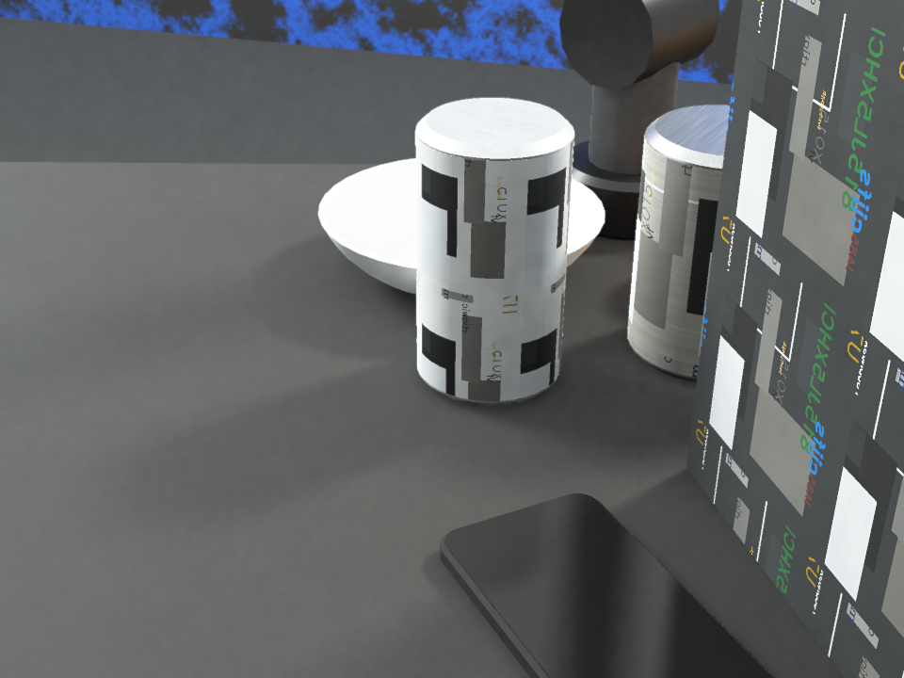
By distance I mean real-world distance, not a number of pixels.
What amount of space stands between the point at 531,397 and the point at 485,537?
112 millimetres

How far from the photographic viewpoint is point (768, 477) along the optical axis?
455 millimetres

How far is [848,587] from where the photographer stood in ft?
1.35

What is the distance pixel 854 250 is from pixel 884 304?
2.1 centimetres

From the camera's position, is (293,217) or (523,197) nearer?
(523,197)

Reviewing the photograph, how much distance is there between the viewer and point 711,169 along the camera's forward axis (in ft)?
1.74

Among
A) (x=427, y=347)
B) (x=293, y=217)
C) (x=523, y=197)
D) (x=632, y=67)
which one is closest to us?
(x=523, y=197)

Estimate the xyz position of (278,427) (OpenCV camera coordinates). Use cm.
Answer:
(-7.5, 3.8, 54.9)

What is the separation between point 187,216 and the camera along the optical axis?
2.433 feet

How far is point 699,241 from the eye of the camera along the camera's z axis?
21.57 inches

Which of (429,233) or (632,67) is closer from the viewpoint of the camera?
(429,233)

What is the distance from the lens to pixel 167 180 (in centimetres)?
78.8

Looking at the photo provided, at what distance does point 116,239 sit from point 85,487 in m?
0.24

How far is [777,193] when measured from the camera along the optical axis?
1.392ft

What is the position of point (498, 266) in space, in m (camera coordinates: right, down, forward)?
(0.019, -0.030, 0.527)

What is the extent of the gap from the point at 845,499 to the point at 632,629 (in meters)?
0.08

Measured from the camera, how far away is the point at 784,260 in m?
0.42
